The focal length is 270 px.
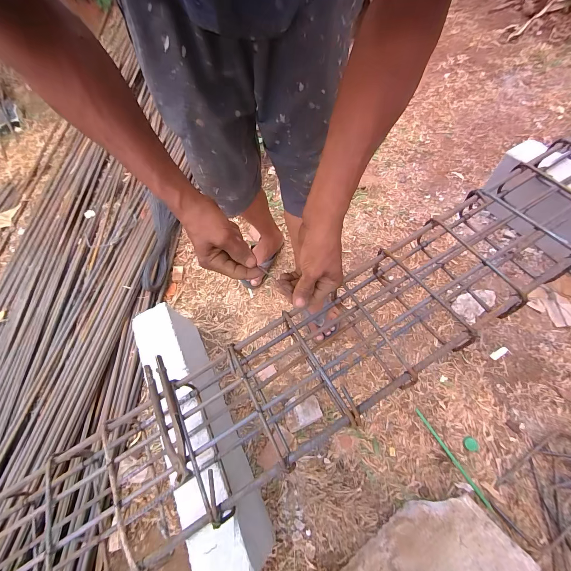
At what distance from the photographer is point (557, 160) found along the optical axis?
0.717 metres

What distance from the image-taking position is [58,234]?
105.1 centimetres

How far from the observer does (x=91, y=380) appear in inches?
29.68

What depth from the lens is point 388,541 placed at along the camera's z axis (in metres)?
0.529

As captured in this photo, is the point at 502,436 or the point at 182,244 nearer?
the point at 502,436

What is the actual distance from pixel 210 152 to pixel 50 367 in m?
0.817

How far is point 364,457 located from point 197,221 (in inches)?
26.18

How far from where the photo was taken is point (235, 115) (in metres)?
0.466

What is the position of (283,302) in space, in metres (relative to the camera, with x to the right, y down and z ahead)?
(-0.008, 0.055, 0.872)

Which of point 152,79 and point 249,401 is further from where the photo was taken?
point 249,401

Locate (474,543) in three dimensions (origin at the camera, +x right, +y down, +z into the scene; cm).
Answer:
(36.1, 49.1, 50.9)

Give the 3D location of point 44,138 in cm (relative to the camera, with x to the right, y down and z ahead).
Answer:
(-125.5, -76.4, 139.4)

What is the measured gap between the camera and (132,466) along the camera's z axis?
688mm

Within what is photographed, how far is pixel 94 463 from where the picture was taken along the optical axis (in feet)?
1.784

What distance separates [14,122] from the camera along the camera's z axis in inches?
57.90

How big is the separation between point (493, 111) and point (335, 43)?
1.077m

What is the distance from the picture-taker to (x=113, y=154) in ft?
0.937

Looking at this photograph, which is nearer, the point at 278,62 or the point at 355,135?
the point at 355,135

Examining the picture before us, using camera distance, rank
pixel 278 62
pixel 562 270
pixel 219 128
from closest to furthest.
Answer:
pixel 278 62 < pixel 219 128 < pixel 562 270

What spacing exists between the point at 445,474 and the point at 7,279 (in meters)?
1.529

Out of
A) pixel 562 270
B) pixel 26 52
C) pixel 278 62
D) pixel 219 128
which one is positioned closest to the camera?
pixel 26 52

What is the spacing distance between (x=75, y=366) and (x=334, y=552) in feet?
2.711

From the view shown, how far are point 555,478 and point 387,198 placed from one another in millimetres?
880
